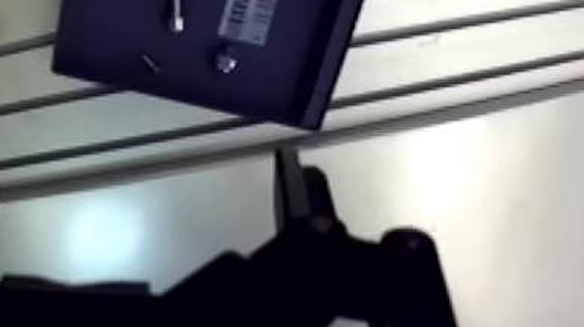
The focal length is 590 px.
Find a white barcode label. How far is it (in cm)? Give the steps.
Position in the image: (249, 6)
Endpoints: (227, 3), (272, 15)
Size in pixels = sqrt((272 - 227)^2 + (15 - 3)^2) = 47 px
Actual size ≈ 3.5 cm
Distance from the camera = focal length * actual size / size in pixels = 590 * 3.5 / 47 = 43.9 cm
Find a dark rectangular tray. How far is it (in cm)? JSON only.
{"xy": [115, 31], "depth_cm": 43.6}
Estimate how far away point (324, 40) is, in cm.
43.0
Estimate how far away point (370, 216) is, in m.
0.508
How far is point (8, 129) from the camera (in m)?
0.471
